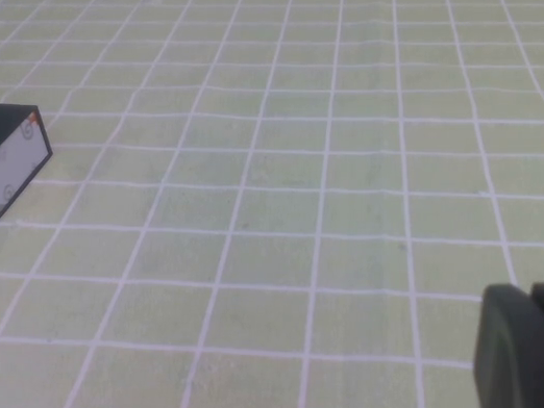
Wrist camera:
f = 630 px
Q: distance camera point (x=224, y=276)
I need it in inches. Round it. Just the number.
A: 13
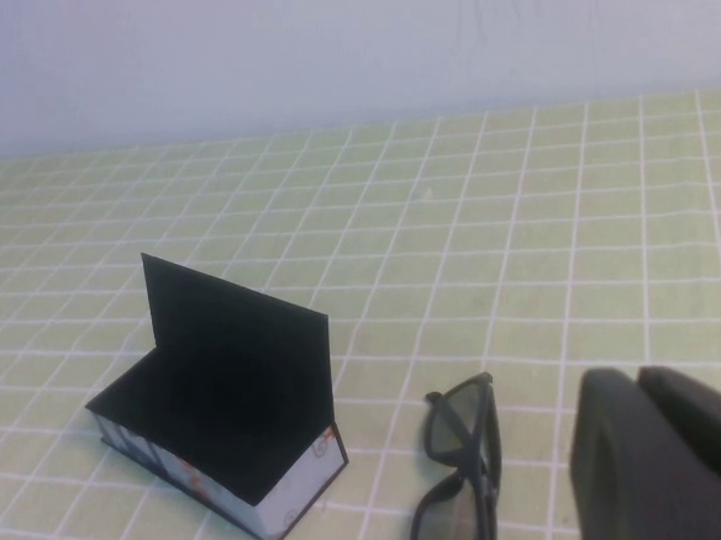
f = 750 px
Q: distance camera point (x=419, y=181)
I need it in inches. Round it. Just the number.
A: 28
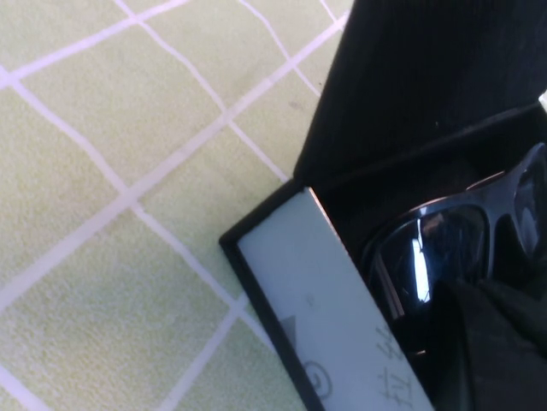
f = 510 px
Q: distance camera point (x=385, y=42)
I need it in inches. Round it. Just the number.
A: 4
